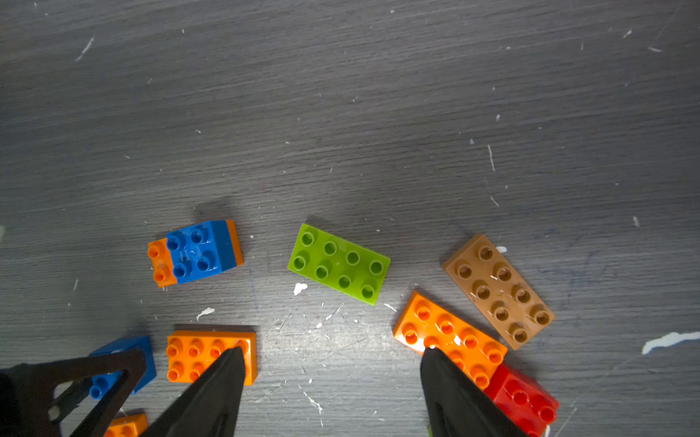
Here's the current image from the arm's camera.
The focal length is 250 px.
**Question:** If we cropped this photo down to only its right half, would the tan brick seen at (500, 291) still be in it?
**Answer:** yes

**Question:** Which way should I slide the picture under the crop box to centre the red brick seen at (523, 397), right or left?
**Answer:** left

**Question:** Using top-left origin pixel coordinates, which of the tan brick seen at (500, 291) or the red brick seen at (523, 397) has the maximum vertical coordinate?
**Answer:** the red brick

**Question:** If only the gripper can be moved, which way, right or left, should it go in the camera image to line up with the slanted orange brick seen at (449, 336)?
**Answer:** right

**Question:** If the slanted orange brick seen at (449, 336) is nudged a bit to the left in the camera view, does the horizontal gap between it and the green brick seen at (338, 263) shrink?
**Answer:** yes

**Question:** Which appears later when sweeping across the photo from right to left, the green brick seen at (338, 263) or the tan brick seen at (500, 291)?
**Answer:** the green brick

